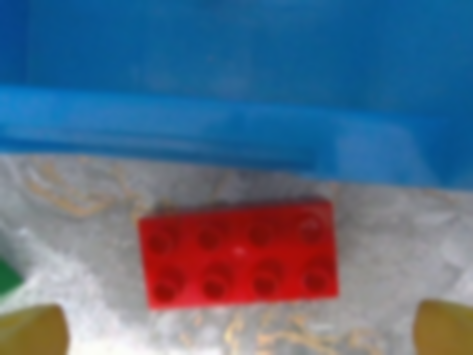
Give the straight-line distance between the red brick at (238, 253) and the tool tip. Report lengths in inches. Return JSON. {"result_in": 1.2}
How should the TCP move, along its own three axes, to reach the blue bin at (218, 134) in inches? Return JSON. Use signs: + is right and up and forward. {"right_in": -0.2, "up_in": 1.9, "forward_in": 0.2}
